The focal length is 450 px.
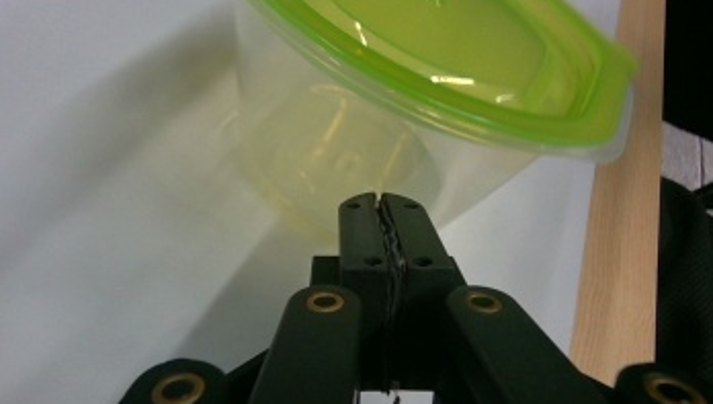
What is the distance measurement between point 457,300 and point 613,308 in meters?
0.144

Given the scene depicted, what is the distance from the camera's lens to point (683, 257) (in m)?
0.247

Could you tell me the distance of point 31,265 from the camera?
0.351 ft

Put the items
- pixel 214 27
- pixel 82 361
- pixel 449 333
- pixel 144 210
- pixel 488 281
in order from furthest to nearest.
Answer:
pixel 214 27
pixel 488 281
pixel 144 210
pixel 82 361
pixel 449 333

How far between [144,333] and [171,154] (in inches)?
2.20

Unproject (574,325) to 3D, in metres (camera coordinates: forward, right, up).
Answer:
(0.168, 0.081, -0.046)

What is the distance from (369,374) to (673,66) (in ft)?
4.650

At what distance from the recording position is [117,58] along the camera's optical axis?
5.86 inches

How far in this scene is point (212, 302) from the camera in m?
0.118

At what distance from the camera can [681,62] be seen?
116.3cm

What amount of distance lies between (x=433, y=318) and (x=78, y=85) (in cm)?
13.2

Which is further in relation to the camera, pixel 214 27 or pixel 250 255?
pixel 214 27

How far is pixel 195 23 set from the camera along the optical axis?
0.170m

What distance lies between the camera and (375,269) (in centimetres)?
7.8

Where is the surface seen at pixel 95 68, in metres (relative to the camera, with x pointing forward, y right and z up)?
(0.144, -0.086, 0.044)

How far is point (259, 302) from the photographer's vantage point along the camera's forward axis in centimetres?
12.2

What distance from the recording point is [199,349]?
11.0cm

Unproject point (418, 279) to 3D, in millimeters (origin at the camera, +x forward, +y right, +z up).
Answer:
(77, 11, -14)

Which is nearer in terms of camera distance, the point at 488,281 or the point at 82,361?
the point at 82,361

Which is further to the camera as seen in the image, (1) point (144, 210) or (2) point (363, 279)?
(1) point (144, 210)

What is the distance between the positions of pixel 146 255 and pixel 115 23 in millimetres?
92

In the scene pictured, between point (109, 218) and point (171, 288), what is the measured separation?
0.088 ft

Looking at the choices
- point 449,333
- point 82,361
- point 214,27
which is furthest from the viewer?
point 214,27
